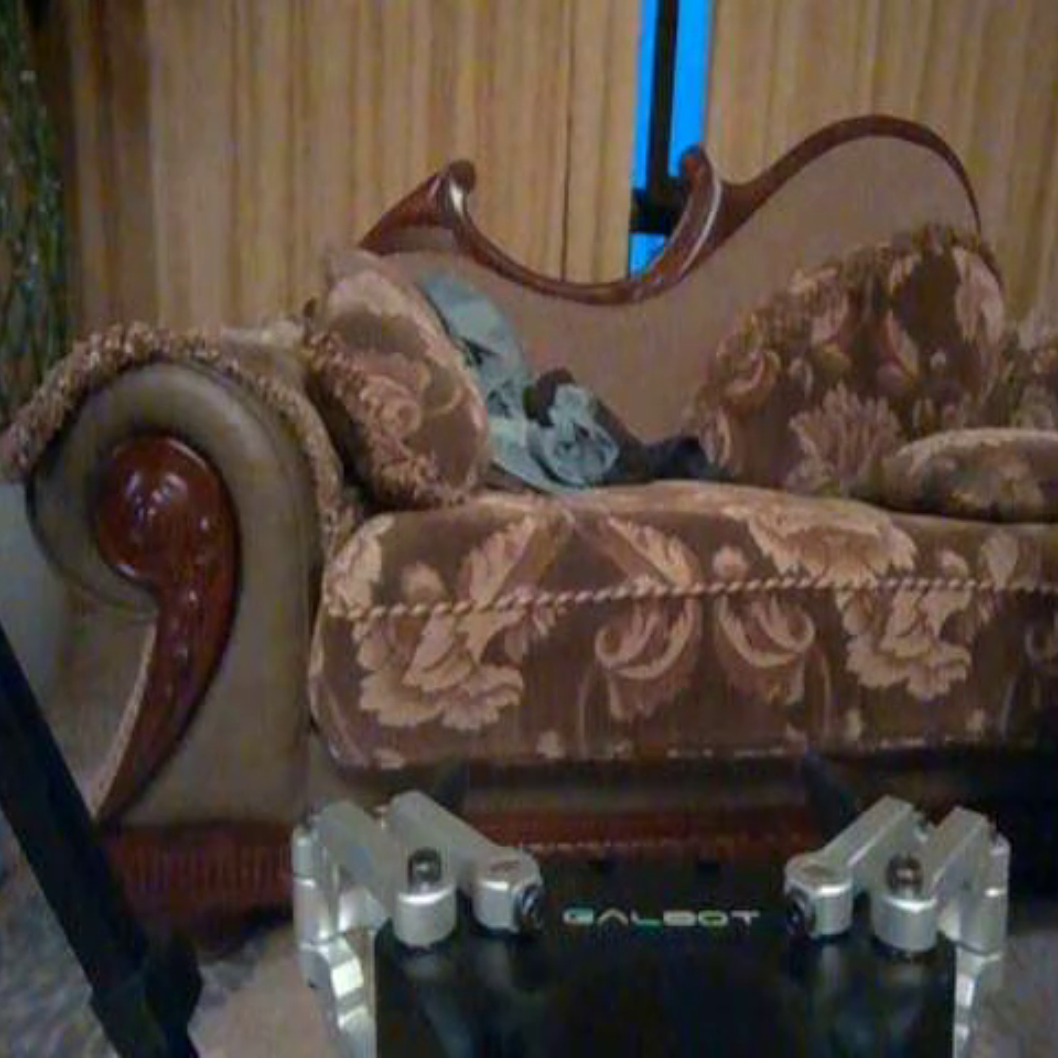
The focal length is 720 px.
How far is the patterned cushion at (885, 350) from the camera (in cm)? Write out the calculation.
Real size ≈ 75.2 cm
Opposite edges: (706, 448), (1000, 288)
Size in the image = √((1000 − 706)² + (448 − 288)²) = 335 px
Depth = focal length × real size / size in the image = 720 × 75.2 / 335 = 161.6 cm
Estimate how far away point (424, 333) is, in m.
1.030
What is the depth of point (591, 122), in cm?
215.6
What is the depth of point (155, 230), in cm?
202.6
